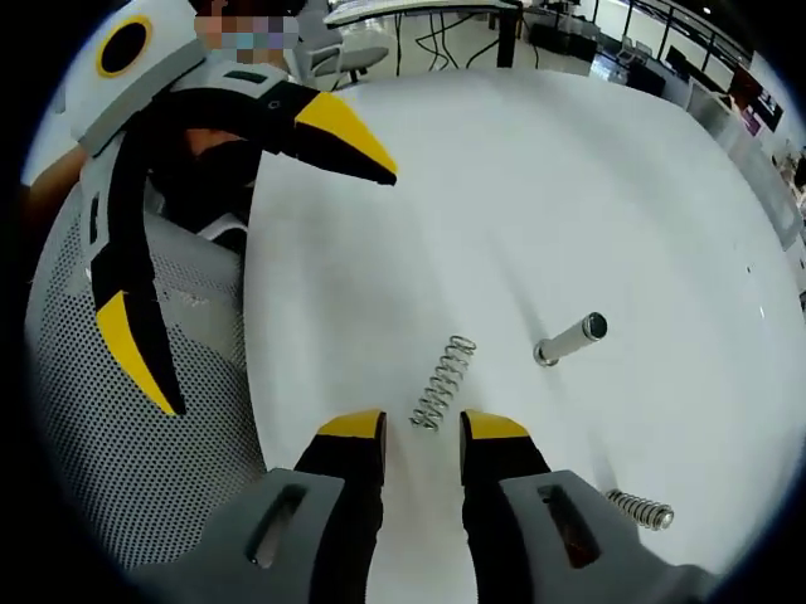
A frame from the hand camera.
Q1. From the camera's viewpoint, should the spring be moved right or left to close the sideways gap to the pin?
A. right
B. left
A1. A

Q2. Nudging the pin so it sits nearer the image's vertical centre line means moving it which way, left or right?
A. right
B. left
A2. B

